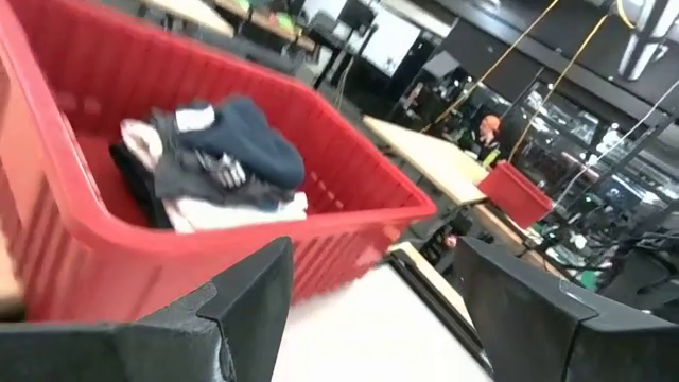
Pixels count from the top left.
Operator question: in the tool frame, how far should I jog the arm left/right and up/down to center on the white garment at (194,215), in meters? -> left 0.190m and down 0.111m
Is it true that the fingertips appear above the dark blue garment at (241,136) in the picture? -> no
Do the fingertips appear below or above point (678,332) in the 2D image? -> above
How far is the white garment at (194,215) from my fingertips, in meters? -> 0.360m
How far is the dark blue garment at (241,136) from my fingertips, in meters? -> 0.418m
